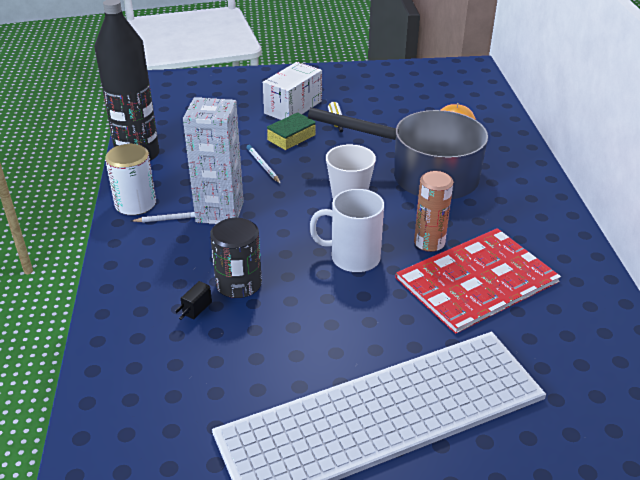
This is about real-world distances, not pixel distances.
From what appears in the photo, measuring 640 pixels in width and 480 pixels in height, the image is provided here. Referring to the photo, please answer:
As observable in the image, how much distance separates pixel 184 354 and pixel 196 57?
166.9 cm

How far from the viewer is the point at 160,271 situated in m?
1.260

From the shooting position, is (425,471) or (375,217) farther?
(375,217)

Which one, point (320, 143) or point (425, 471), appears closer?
point (425, 471)

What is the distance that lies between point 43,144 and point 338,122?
1943 millimetres

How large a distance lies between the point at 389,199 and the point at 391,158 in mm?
141

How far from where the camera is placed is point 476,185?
1444 millimetres

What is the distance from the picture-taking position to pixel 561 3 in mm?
1460

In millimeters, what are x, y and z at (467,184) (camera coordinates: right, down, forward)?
(272, -102, 1413)

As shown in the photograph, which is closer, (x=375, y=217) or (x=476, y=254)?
(x=375, y=217)

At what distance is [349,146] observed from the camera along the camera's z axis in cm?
140.3

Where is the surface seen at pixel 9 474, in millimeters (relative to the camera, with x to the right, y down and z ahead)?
(-746, 563, 1840)

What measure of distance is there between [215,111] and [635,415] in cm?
77.4

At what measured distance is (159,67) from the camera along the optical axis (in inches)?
100.32

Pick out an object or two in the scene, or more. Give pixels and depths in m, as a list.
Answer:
- mug (354, 233): 1.210 m
- pen (165, 217): 1.362 m

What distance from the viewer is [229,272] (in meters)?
1.172

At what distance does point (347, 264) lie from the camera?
125.4 centimetres

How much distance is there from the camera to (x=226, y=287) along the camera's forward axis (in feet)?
3.920
